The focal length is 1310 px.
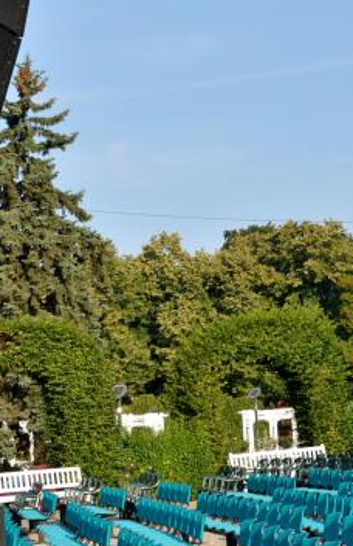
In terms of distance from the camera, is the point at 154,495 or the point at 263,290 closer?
the point at 154,495

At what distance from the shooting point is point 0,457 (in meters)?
33.3

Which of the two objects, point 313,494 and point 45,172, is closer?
point 313,494

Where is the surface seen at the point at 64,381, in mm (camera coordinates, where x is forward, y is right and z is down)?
(26190, -2248, 2167)

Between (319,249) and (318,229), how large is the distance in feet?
3.44

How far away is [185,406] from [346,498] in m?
12.1

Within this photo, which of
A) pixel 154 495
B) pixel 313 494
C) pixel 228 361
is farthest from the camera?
pixel 228 361

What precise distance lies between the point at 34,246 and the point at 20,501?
20.9 m

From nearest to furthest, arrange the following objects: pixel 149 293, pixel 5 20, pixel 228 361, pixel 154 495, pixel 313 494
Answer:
pixel 5 20, pixel 313 494, pixel 154 495, pixel 228 361, pixel 149 293

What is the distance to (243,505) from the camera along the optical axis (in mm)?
17920

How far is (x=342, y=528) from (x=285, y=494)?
671 centimetres

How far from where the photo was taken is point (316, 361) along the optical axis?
3090 cm

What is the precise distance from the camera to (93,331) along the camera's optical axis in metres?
44.0

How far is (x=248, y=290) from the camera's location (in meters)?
60.5

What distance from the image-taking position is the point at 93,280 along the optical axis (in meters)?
47.1

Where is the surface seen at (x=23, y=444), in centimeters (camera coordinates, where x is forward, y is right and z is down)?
(3609, -421, 474)

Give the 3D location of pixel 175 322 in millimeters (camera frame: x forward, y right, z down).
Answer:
(57590, -42, 2168)

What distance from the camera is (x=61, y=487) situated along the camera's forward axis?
25445mm

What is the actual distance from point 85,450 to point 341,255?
36695 millimetres

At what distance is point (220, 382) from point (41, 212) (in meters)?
16.0

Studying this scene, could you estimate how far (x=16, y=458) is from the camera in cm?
3491

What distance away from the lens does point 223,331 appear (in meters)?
30.1
